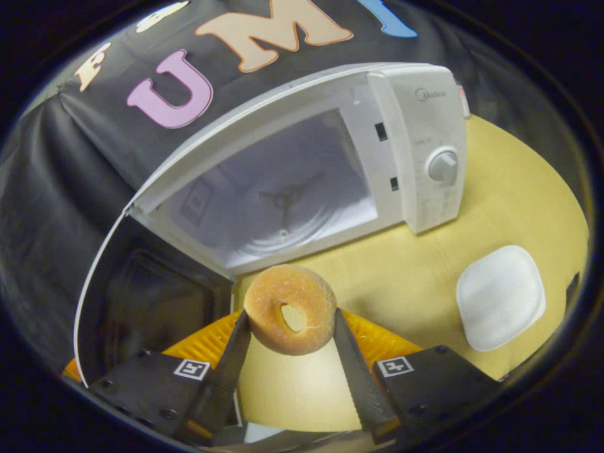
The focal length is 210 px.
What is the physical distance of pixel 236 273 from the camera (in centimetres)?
35.5

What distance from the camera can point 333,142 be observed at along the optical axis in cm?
37.5

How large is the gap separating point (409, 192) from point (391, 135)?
0.269 feet

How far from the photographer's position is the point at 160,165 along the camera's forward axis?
0.506m

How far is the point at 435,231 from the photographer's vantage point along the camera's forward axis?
0.260 m

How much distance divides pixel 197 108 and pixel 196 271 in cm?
51.0

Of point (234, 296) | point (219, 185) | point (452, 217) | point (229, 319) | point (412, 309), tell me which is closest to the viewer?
point (229, 319)

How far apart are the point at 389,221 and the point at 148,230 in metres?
0.349

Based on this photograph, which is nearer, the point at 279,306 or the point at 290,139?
the point at 279,306

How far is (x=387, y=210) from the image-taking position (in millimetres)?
264

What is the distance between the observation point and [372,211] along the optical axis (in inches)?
11.22

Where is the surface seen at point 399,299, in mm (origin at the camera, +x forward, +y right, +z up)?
(229, 131, -108)

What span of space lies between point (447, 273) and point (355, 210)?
17.8cm

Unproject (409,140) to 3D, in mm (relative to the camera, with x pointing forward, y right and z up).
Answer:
(147, 98, 88)

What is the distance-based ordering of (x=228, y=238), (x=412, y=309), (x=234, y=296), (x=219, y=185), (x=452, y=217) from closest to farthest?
(x=412, y=309) < (x=452, y=217) < (x=234, y=296) < (x=228, y=238) < (x=219, y=185)

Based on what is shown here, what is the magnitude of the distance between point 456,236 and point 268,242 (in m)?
0.308

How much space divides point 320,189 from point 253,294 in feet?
0.903

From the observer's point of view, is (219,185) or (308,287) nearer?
(308,287)

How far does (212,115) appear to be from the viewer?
1.490 ft

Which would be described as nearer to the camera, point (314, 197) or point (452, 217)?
point (452, 217)

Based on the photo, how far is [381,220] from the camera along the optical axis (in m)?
0.280

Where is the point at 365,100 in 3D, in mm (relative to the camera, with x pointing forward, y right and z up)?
(143, 60, 131)

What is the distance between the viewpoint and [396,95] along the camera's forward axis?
114 millimetres
